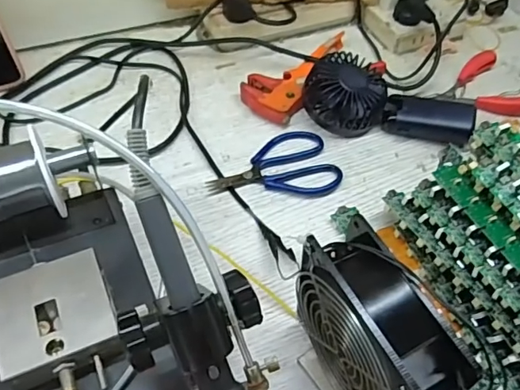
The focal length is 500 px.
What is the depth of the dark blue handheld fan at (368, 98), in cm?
53.7
